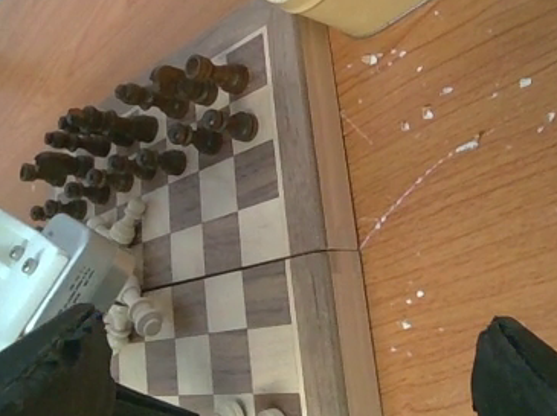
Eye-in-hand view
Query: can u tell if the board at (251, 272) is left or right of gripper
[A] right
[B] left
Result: B
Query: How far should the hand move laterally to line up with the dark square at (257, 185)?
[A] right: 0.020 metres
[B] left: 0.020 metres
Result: B
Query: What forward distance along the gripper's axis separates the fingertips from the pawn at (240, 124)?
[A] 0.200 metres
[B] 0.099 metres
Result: A
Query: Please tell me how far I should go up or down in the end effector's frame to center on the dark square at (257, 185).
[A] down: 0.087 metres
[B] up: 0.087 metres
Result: A
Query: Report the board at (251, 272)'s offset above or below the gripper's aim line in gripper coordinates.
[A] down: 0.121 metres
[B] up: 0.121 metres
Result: A
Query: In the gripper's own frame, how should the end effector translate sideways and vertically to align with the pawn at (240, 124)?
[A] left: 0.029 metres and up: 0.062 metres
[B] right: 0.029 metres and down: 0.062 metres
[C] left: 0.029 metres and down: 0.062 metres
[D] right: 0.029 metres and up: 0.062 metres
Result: C
